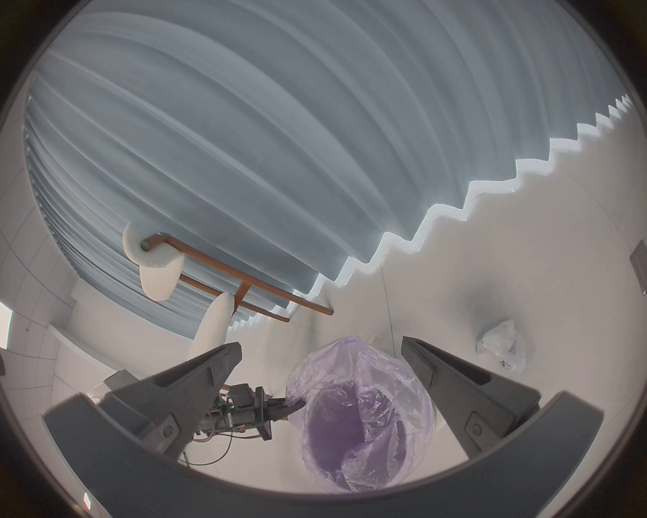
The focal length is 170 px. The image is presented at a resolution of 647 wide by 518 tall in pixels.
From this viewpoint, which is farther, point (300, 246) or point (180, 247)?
point (300, 246)

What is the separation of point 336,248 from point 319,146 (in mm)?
430

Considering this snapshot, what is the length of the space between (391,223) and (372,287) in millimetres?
253

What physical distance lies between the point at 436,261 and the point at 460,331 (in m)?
0.23

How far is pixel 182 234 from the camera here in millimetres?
605

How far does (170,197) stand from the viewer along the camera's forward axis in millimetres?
520

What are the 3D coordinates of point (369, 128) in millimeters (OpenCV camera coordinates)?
(125, -347, 391)

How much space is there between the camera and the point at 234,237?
680 mm

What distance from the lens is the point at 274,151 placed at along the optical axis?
1.416ft

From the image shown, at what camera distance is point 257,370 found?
36.41 inches

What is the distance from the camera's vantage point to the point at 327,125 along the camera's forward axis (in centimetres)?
33.6

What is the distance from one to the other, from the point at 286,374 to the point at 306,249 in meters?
0.61

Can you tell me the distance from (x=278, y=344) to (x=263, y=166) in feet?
2.90

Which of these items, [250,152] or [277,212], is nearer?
[250,152]

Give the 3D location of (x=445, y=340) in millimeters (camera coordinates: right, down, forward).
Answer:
(327, 216, 378)

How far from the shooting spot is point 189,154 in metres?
0.42

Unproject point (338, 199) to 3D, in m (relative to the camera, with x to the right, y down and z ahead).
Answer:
(0.053, -0.197, 0.562)

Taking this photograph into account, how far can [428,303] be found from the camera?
47.0cm

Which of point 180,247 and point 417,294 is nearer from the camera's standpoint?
point 180,247

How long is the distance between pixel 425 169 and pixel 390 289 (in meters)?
0.42

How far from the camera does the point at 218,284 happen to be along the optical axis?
82.3cm

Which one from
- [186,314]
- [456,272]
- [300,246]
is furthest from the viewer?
[186,314]

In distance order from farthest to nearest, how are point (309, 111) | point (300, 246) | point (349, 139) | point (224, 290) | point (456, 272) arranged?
point (224, 290), point (300, 246), point (456, 272), point (349, 139), point (309, 111)
